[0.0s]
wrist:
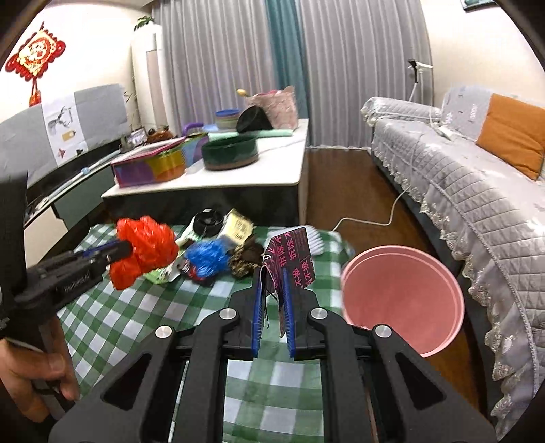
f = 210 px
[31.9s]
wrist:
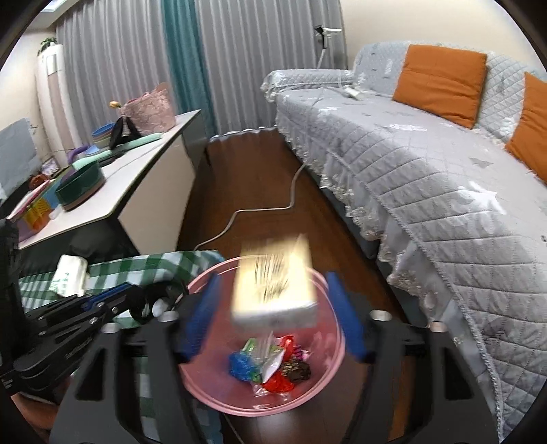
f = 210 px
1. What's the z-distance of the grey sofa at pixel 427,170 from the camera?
About 274 millimetres from the camera.
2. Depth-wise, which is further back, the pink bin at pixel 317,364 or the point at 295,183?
The point at 295,183, I'd say.
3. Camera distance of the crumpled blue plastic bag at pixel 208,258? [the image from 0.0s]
The crumpled blue plastic bag at pixel 208,258 sits about 308 millimetres away.
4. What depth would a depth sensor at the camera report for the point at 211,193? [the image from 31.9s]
Close to 1079 millimetres.
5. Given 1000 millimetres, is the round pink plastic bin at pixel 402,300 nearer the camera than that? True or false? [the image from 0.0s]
True.
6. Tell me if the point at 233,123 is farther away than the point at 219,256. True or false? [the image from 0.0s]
True.
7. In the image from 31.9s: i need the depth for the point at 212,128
1914 millimetres from the camera.
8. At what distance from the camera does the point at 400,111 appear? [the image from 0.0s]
It's 1246 millimetres away.
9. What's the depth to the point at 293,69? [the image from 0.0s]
Maybe 1640 millimetres.
